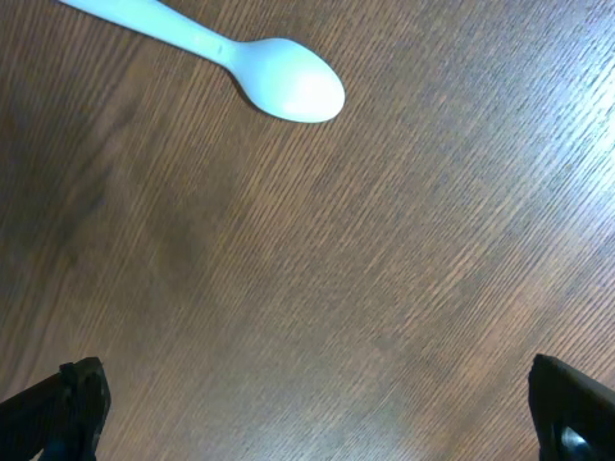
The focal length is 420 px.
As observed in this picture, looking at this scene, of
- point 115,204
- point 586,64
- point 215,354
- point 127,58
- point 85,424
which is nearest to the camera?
point 85,424

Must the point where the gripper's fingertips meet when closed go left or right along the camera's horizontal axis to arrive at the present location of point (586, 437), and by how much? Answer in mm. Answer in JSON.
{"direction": "right", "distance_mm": 51}

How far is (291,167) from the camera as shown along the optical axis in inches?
8.25

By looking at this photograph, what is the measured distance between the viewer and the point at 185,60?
0.658 feet

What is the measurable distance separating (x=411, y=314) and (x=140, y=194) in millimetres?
160

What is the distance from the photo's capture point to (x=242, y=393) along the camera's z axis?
25.4cm

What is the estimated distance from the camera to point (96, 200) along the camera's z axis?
0.747 feet

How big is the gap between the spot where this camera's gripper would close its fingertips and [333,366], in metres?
0.153

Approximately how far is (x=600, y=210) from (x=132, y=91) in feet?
0.776

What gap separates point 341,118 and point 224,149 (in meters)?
0.061

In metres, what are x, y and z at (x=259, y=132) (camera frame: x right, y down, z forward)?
(-0.024, -0.049, 0.207)

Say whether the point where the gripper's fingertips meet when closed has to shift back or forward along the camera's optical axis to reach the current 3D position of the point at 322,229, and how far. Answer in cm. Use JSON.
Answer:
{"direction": "forward", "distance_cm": 12.2}

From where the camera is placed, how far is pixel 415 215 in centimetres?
20.9

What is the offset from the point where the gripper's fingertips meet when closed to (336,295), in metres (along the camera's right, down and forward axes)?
(0.016, 0.001, 0.132)

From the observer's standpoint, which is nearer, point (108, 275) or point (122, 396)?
point (108, 275)

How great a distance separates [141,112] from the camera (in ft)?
0.690

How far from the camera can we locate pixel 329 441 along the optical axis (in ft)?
0.840

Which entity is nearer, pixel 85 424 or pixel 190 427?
pixel 85 424

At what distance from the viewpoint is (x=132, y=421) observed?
0.271 m

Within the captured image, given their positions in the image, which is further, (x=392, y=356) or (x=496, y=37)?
(x=392, y=356)

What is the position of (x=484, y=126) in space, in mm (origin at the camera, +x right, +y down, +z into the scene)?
(83, -49, 193)

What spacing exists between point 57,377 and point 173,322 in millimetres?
168

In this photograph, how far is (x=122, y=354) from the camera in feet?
0.839

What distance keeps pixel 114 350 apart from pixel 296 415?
11.9 centimetres

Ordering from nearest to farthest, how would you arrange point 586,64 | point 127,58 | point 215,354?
point 586,64
point 127,58
point 215,354

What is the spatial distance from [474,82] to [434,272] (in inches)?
3.70

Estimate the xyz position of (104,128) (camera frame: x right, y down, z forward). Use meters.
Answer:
(-0.106, -0.053, 0.215)
